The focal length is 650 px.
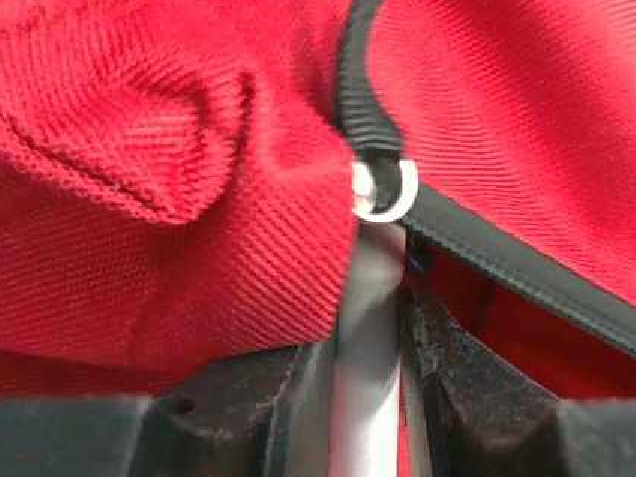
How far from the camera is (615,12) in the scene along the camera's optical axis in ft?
0.334

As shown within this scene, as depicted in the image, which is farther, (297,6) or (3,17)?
(297,6)

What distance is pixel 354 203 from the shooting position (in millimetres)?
85

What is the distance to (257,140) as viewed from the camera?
80 mm

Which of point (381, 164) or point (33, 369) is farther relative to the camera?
point (33, 369)

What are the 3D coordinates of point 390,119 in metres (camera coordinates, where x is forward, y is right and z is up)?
(0.094, 0.011, 0.017)

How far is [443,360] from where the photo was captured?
0.293 feet

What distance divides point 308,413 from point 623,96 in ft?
0.235

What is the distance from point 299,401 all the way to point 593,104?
0.068m

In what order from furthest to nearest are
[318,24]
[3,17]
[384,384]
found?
[384,384] > [318,24] > [3,17]

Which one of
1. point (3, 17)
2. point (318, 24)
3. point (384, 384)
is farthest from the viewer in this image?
point (384, 384)

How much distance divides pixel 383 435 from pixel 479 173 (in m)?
0.059

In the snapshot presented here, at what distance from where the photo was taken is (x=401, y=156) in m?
0.094

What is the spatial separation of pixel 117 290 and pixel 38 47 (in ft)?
0.109

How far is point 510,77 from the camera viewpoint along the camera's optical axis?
0.349ft

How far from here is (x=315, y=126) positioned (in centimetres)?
8.9

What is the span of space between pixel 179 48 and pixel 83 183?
2.2 cm

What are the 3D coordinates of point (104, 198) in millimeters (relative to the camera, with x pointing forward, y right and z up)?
(78, -25, 5)

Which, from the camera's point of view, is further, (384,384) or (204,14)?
(384,384)

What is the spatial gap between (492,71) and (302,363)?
2.29 inches

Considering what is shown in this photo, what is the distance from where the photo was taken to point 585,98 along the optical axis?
0.103 m

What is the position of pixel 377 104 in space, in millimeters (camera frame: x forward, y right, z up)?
(93, 9, 20)

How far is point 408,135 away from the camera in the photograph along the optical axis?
10.0cm
